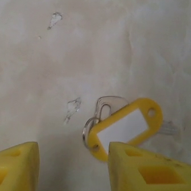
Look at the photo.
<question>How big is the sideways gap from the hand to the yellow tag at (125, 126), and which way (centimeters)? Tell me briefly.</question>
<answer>Looks like 3.0 cm right.</answer>
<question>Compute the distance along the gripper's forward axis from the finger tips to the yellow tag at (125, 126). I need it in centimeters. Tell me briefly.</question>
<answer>Roughly 3.5 cm.</answer>
